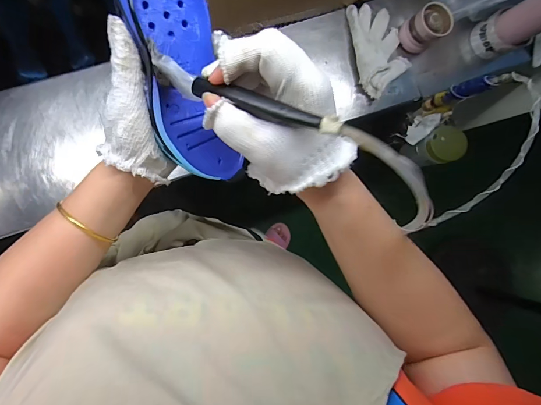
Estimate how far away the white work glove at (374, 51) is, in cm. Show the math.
Edge pixels: (362, 4), (379, 98)
Real span ≈ 18.3 cm
Span in the image = √((379 - 362)² + (98 - 4)²) = 96 px
Focal length ≈ 330 px
Distance = focal length × real span / span in the image = 330 × 18.3 / 96 = 62.9 cm
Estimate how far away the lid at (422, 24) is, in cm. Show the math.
Edge pixels: (400, 44), (450, 10)
Real span ≈ 11.5 cm
Span in the image = √((450 - 400)² + (44 - 10)²) = 60 px
Distance = focal length × real span / span in the image = 330 × 11.5 / 60 = 63.2 cm
